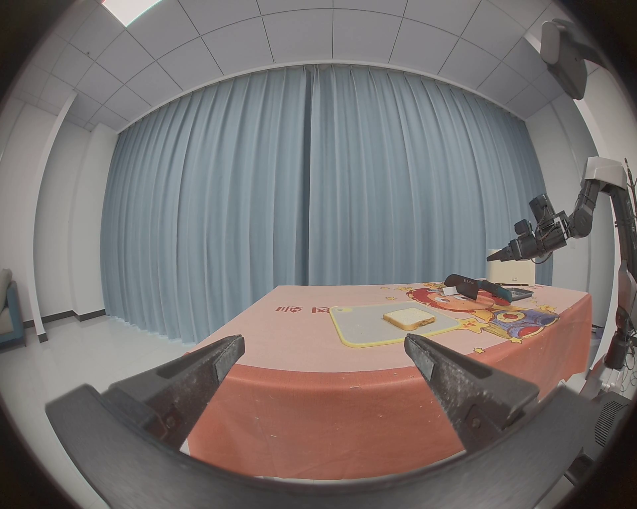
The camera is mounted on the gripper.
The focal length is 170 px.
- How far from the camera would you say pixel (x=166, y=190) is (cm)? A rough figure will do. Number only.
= 129
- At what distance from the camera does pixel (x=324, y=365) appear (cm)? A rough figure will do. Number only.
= 20
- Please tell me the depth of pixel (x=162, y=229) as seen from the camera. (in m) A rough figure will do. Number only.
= 1.30
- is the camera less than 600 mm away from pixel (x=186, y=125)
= No
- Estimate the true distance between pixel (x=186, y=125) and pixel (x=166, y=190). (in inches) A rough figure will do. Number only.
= 30
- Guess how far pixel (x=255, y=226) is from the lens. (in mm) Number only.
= 1268
